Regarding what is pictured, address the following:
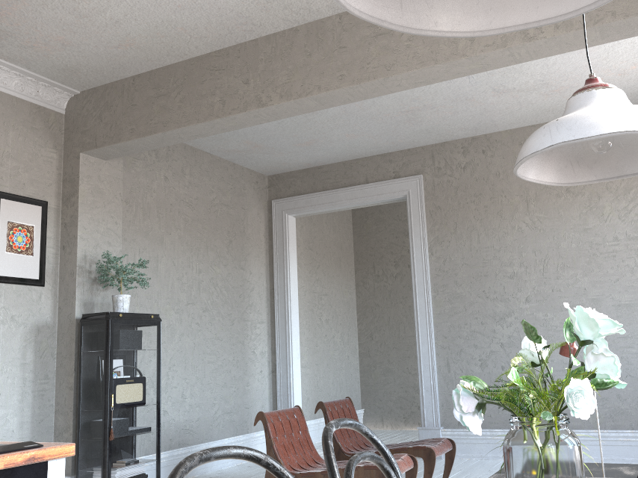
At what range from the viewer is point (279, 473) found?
1272 mm

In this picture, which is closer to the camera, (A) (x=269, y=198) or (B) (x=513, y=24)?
(B) (x=513, y=24)

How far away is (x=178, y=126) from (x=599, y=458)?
15.4ft

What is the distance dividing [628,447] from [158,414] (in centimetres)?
411

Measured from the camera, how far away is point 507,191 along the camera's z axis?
22.1 feet

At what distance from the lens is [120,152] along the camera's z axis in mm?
5438

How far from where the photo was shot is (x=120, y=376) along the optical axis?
4.94 meters

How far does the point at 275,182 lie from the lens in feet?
26.7

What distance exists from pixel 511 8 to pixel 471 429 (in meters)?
0.74

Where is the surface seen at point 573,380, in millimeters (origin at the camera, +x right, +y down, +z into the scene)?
(409, 228, 1052)

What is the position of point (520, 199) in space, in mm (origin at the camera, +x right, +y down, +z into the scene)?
(2046, -399, 6650)

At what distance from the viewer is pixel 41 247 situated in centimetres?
521

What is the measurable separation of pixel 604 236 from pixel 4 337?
17.1ft

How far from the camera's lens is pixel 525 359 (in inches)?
48.3

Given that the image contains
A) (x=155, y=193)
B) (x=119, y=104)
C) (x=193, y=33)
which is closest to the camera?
(x=193, y=33)

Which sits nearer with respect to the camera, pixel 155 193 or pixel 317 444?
pixel 155 193

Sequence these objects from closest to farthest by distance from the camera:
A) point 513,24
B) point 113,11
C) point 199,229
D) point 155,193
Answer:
point 513,24, point 113,11, point 155,193, point 199,229

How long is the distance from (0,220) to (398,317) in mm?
5992

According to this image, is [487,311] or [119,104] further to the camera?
[487,311]

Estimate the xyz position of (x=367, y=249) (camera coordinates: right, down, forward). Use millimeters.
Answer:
(732, 164, 10019)

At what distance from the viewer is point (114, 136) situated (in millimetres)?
5241

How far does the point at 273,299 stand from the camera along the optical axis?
794 cm

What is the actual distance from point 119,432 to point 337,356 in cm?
471
